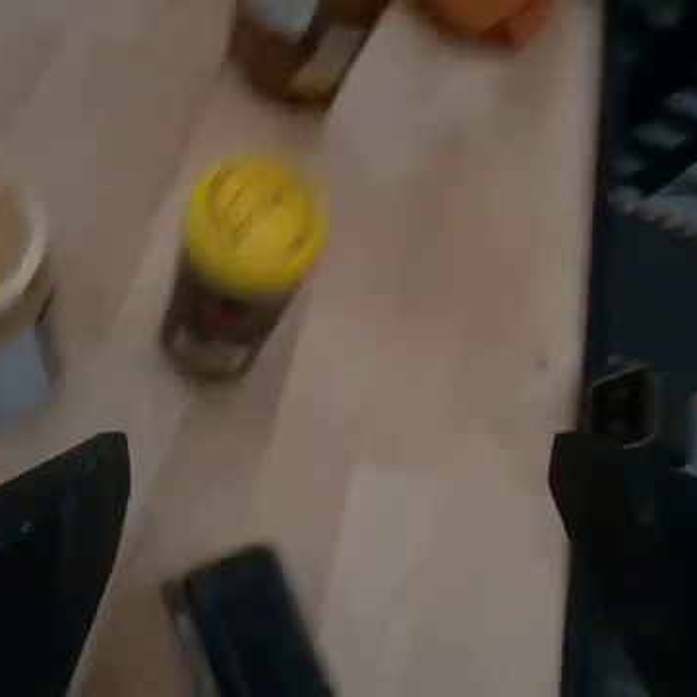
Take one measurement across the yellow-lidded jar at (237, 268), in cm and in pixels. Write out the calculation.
Real size ≈ 4.1 cm
Edge pixels: (181, 256), (301, 282)
Size in pixels = √((301 - 181)² + (282 - 256)²) = 123 px
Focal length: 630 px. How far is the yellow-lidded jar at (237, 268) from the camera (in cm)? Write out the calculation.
Distance = focal length × real size / size in pixels = 630 × 4.1 / 123 = 21.0 cm
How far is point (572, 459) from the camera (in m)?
0.101
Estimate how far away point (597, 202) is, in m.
0.411
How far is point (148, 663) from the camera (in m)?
0.249
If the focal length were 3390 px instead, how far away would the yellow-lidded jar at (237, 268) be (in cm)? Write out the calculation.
Distance = focal length × real size / size in pixels = 3390 × 4.1 / 123 = 113.0 cm
